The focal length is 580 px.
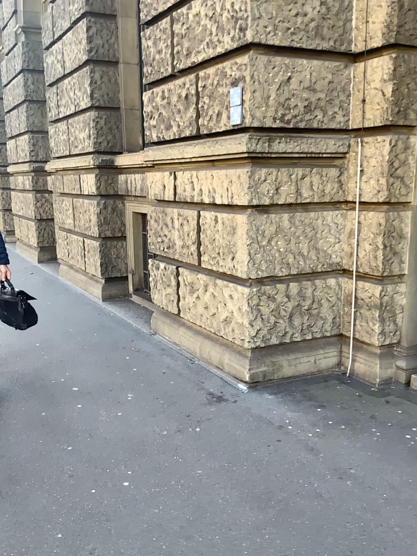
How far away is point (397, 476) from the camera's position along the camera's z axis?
2933 millimetres

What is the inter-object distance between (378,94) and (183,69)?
153 cm

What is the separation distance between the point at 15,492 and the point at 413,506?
189 centimetres

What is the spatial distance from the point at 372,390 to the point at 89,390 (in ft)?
6.61

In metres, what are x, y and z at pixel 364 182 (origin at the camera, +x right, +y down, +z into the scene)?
(1.10, -0.68, 4.16)

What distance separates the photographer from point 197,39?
4.40m

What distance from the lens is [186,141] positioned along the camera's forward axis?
15.2ft

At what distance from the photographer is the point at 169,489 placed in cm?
282

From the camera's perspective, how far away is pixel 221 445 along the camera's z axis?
3.29 metres

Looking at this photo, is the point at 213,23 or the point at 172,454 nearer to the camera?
the point at 172,454

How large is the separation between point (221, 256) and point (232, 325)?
0.52 m

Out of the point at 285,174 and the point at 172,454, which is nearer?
the point at 172,454

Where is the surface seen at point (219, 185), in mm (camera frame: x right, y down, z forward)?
(77, -684, 4324)

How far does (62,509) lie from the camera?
265 cm

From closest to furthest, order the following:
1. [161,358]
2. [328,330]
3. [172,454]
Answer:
1. [172,454]
2. [328,330]
3. [161,358]

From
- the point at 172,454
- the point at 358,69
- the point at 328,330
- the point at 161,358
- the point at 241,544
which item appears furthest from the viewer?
the point at 161,358

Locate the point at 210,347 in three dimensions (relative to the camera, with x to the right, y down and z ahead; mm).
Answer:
(18, 571, 4784)

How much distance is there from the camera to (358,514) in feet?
8.53

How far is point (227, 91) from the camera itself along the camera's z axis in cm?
414

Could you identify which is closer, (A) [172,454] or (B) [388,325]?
(A) [172,454]

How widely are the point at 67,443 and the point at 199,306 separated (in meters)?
1.74

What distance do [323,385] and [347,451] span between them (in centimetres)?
102

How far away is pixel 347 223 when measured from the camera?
4301 mm
